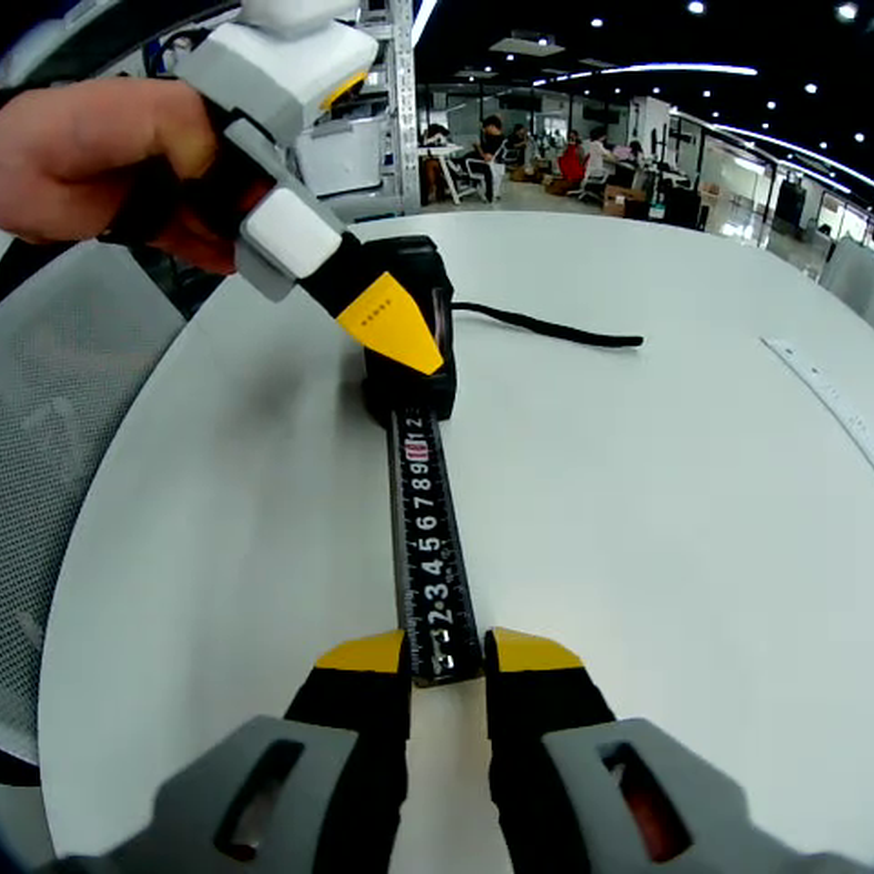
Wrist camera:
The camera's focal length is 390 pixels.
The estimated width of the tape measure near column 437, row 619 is 23mm.
